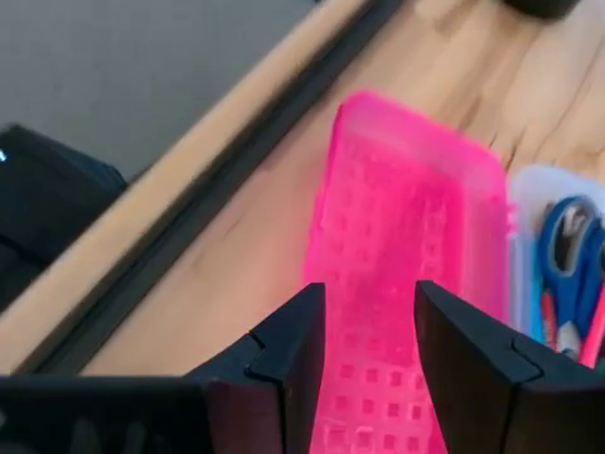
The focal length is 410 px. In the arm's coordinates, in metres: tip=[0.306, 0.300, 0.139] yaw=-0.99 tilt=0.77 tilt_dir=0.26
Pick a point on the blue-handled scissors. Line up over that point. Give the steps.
Blue-handled scissors: pixel (579, 246)
Going straight down, the gripper lands at: (285, 347)
Offset right in the picture: about 0.207 m
Offset up in the picture: about 0.073 m
Picture right, in the arm's axes = (cos(yaw), sin(yaw)) = (cos(-0.99), sin(-0.99)) = (0.549, -0.836)
Picture up, in the arm's axes = (-sin(yaw), cos(yaw)) = (0.836, 0.549)
Move = offset right * picture right + offset up * picture up = 0.207 * (0.549, -0.836) + 0.073 * (0.836, 0.549) = (0.175, -0.133) m
Goal = tip + move = (0.306, 0.300) + (0.175, -0.133) = (0.481, 0.167) m
Length of the move = sqrt(0.175^2 + (-0.133)^2) = 0.220 m
Lined up already (within 0.02 m)? 0.220 >= 0.02, so no
